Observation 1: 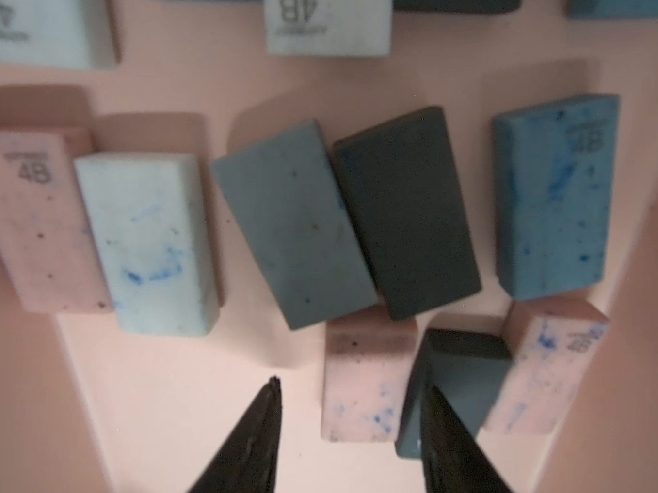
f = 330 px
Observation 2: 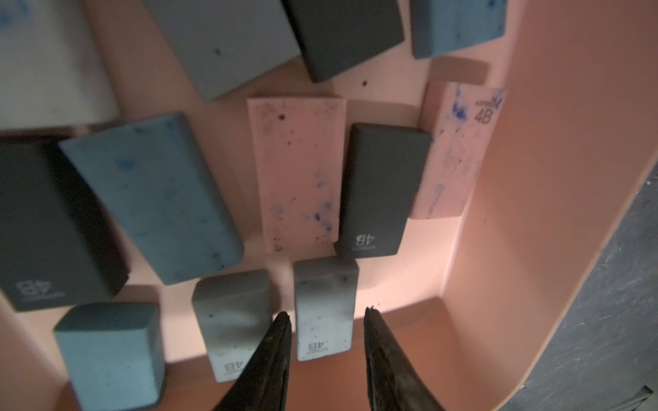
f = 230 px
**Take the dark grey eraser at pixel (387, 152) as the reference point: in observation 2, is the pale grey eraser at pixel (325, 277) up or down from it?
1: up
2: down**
2

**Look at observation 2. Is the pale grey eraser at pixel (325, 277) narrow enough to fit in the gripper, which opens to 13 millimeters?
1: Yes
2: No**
2

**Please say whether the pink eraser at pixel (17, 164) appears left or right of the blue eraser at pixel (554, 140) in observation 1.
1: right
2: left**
2

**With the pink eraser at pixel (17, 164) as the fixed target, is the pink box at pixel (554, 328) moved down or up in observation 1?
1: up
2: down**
1

